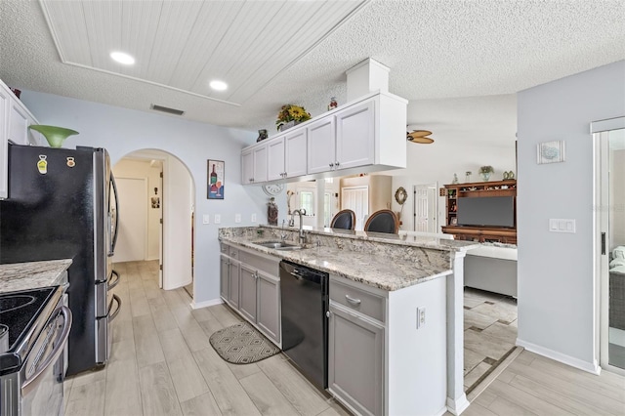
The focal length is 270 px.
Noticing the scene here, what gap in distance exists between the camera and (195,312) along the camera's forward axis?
349 centimetres

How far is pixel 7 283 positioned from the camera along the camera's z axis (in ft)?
4.80

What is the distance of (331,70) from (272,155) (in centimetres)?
135

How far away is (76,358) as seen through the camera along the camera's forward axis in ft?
7.04

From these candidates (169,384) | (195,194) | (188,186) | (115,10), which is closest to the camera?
(115,10)

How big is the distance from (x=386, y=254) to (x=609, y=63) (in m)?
2.28

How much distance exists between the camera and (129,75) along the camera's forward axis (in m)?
2.40

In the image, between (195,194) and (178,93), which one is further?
(195,194)

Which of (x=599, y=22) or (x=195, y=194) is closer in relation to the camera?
(x=599, y=22)

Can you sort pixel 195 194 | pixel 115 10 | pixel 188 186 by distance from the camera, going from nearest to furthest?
pixel 115 10, pixel 195 194, pixel 188 186

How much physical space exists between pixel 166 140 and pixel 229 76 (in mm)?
1563

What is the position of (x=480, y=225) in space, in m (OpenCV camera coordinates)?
(3.76, 0.38, 6.08)

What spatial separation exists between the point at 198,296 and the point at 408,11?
377 centimetres

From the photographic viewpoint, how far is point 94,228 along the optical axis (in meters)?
2.17

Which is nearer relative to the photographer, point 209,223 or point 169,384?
point 169,384

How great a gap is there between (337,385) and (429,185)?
7486 millimetres

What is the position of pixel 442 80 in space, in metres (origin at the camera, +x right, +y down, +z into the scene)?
(1.19, -1.16, 2.48)

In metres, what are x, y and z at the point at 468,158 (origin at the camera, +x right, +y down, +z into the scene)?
(3.92, -1.24, 6.85)

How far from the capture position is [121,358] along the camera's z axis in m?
2.39

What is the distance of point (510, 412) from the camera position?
1773 mm

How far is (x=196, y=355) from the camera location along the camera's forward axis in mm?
2445

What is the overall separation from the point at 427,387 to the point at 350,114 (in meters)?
2.01

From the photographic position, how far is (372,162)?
2.09 metres
